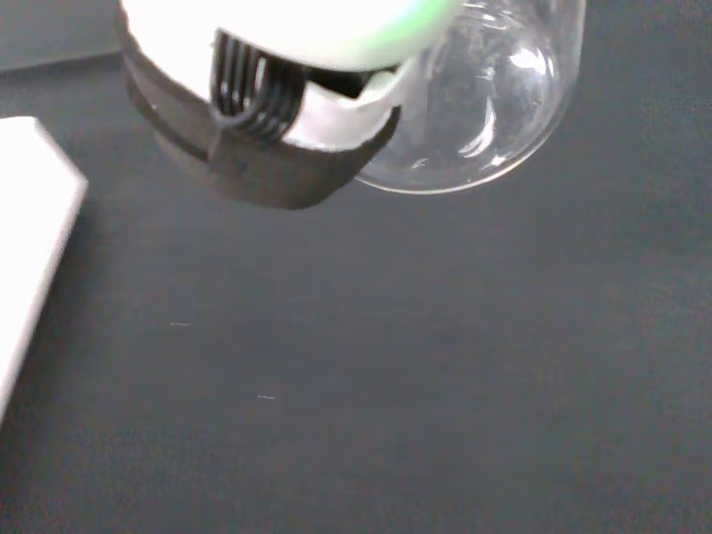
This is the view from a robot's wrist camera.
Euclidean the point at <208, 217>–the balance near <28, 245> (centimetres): 8.4
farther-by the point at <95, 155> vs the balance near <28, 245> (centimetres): 5.8
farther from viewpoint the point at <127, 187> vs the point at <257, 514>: point at <127, 187>
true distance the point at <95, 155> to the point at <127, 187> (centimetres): 3.8
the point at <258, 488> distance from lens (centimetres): 24.9
